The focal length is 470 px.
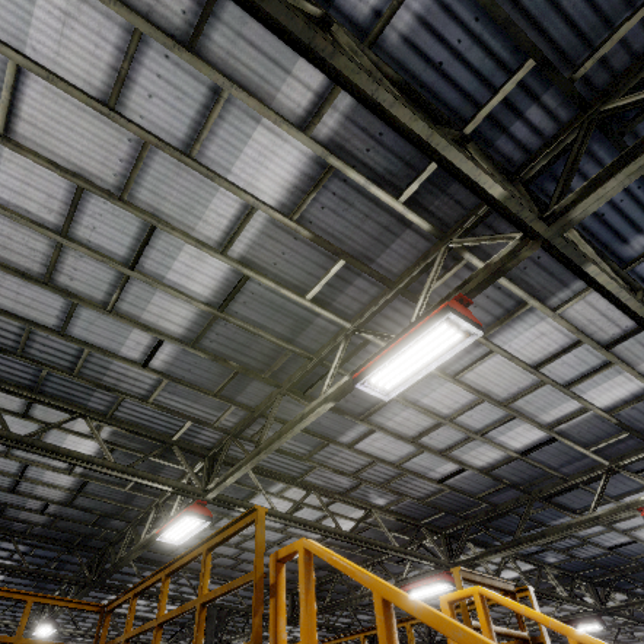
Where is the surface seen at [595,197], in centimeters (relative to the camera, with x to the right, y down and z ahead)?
(257, -115, 495)

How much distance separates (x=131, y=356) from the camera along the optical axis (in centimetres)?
772

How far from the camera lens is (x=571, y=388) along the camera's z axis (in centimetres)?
891

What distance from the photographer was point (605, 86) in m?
5.45

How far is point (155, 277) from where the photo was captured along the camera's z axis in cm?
663

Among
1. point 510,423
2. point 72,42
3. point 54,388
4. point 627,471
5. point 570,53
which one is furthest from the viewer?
point 627,471

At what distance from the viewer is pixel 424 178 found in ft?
19.3

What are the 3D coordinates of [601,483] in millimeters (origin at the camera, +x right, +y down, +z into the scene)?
(6140, 3657, 10846)

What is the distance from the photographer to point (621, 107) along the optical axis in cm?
525

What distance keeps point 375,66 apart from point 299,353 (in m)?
4.27

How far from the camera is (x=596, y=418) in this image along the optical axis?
32.1 ft

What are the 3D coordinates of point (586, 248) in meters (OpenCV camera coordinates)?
(3.23, -0.86, 6.35)

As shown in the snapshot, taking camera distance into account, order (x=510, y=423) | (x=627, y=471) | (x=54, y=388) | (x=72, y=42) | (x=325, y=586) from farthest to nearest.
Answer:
1. (x=325, y=586)
2. (x=627, y=471)
3. (x=510, y=423)
4. (x=54, y=388)
5. (x=72, y=42)

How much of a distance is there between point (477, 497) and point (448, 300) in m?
8.03

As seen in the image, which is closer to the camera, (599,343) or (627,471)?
(599,343)

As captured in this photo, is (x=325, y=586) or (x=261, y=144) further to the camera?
(x=325, y=586)

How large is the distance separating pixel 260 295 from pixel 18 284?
11.8 ft

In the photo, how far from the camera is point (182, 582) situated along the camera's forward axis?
16370 mm

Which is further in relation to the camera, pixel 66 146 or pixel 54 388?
pixel 54 388

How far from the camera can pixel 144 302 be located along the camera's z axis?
22.7ft

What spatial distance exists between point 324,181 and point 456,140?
147cm

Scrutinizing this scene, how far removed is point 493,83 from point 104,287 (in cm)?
549

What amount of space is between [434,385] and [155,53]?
6.65 meters
